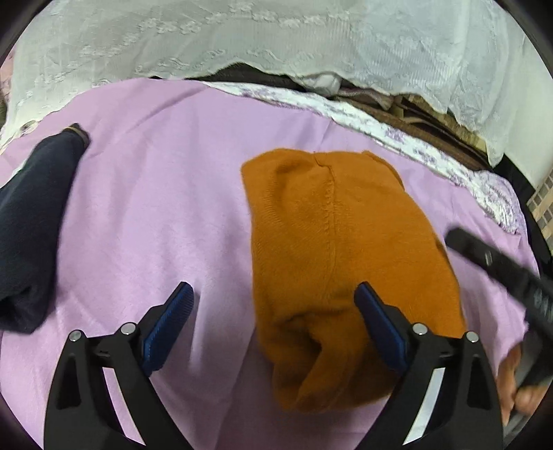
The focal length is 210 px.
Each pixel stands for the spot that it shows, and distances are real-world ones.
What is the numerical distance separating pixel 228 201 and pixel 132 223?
0.287ft

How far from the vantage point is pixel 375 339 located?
80 mm

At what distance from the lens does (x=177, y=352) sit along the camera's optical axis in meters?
0.098

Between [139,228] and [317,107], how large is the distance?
34.5 cm

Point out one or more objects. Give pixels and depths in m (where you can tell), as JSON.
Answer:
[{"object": "dark navy garment", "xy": [31, 225]}, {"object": "orange knit garment", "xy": [345, 270], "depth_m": 0.111}]

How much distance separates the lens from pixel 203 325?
0.370 ft

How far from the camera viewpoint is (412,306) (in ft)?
0.319

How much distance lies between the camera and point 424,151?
0.320 meters

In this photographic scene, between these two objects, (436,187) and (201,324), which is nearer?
(201,324)

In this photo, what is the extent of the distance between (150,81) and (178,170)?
12.56 inches

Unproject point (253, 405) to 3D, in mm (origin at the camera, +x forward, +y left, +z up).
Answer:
(88, 12, -101)

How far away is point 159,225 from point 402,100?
0.638m

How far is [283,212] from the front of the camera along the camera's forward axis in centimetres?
13.1

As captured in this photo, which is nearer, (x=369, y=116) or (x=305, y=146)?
(x=305, y=146)

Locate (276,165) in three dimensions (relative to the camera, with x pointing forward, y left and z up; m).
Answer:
(0.151, -0.002, 0.045)

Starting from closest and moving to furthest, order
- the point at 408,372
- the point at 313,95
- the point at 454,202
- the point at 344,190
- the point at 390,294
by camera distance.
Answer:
the point at 408,372
the point at 390,294
the point at 344,190
the point at 454,202
the point at 313,95

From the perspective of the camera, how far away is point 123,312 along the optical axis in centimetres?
10.2

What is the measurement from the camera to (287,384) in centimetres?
9.5
